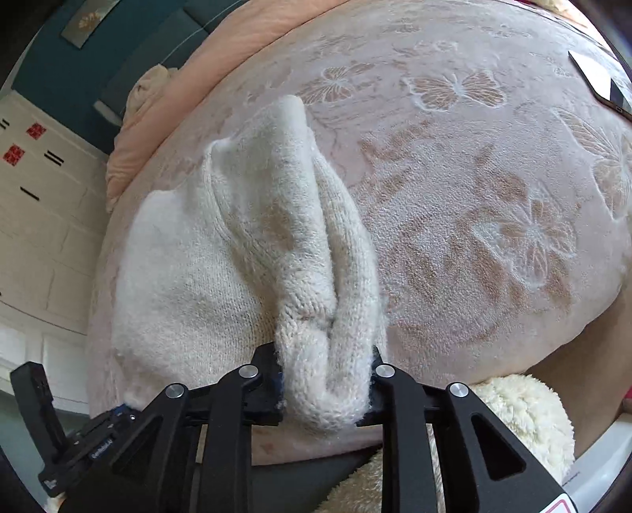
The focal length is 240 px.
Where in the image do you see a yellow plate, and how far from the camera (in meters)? not in view
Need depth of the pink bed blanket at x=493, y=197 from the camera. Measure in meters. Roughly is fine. 0.12
